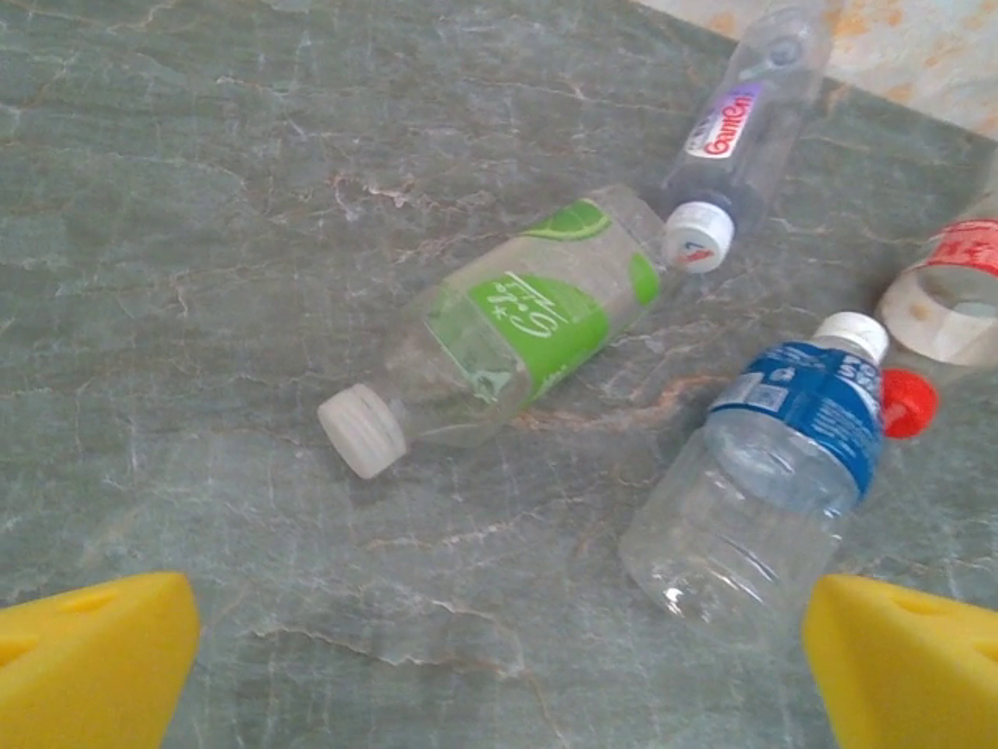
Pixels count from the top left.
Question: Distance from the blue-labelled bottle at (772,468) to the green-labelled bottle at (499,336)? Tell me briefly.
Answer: Around 4.4 inches, point to point.

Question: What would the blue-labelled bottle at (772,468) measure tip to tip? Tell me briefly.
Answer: Looks like 4.9 inches.

